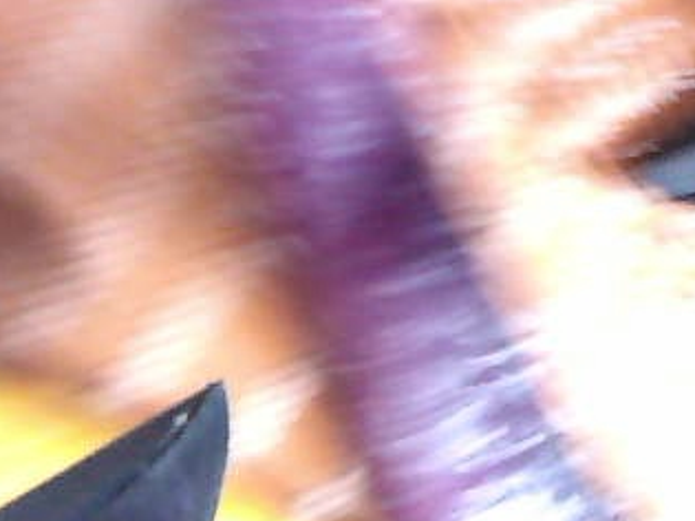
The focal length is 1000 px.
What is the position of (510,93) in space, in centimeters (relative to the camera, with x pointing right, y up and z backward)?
(3.4, 3.5, -20.4)

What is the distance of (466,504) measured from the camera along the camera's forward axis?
0.569 feet

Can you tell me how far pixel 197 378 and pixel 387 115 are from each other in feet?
0.191

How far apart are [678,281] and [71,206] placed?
0.405ft

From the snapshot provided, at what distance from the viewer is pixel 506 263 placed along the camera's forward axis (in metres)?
0.189

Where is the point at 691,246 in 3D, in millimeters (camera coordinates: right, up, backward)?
(75, 3, -212)

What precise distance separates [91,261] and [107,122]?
1.02 inches

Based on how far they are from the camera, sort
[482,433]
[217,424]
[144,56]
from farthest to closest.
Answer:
[144,56], [482,433], [217,424]

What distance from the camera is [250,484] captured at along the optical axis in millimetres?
184

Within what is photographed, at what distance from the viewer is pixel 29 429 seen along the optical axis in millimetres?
164

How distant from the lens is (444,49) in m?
0.201

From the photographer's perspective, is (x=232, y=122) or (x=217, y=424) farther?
(x=232, y=122)

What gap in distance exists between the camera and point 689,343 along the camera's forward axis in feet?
0.695

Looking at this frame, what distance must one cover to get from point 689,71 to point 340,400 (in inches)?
4.05

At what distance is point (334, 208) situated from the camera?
0.588ft

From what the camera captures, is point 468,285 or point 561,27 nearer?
point 468,285

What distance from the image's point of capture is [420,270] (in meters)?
0.180

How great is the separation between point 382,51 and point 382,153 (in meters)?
0.021

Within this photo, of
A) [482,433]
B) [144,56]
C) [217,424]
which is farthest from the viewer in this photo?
[144,56]

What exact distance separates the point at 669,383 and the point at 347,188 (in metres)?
0.085

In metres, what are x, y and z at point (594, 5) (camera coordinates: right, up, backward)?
(0.053, 0.055, -0.210)

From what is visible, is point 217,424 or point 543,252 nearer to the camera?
point 217,424

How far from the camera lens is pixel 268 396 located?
0.187 metres
